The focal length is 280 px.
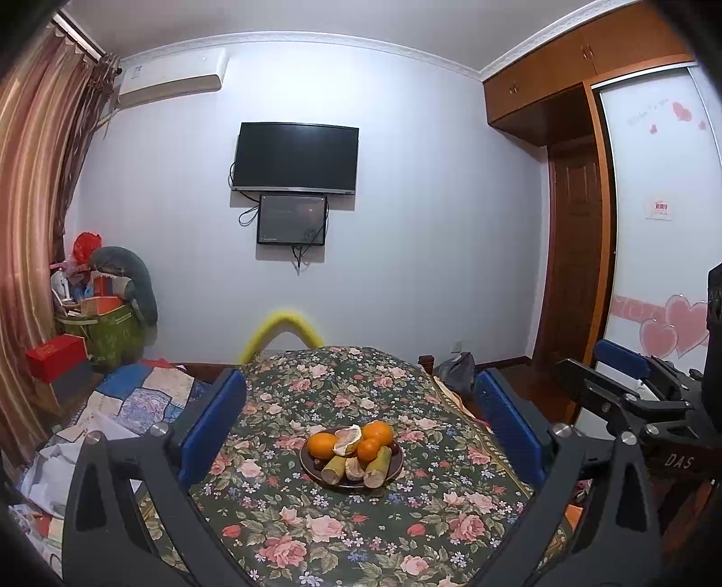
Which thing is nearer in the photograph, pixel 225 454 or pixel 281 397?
pixel 225 454

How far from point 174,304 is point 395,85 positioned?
2.103 metres

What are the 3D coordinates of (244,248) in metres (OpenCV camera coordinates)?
(-0.700, -0.258, 1.543)

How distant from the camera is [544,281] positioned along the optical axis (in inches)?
81.37

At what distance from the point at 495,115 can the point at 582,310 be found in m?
1.657

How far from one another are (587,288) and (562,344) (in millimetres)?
521

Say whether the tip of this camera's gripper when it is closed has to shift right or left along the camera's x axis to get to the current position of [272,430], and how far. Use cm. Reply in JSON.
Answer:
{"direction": "left", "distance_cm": 18.9}

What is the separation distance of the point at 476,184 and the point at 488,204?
0.599ft

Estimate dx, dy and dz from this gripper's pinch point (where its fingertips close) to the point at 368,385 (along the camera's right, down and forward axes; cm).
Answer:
(2.1, 24.2, 66.0)

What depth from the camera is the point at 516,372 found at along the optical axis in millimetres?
2115

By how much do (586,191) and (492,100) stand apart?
1037 millimetres

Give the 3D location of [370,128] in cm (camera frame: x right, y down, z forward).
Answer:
(5.4, -106.5, 159.0)

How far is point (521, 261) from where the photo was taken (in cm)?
206.4

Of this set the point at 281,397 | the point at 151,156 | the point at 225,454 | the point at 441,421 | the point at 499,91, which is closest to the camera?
the point at 225,454

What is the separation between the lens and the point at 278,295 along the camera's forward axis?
64.49 inches

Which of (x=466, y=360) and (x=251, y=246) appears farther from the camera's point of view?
(x=466, y=360)

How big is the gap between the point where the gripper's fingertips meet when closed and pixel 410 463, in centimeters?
44.1

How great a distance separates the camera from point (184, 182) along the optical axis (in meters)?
1.370

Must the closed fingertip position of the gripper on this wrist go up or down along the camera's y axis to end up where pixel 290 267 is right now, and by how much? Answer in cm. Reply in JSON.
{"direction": "up", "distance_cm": 17.8}

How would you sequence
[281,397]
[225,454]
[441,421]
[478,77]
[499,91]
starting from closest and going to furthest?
[225,454], [441,421], [281,397], [499,91], [478,77]

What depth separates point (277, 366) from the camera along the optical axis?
2.769ft

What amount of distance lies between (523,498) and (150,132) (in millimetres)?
2420

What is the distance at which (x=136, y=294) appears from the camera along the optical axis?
1.268 meters

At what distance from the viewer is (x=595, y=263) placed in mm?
1517

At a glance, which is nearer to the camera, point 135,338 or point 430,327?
point 135,338

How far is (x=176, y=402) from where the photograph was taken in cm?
79.6

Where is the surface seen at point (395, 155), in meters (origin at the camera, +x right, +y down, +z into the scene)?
(0.217, -0.897, 1.661)
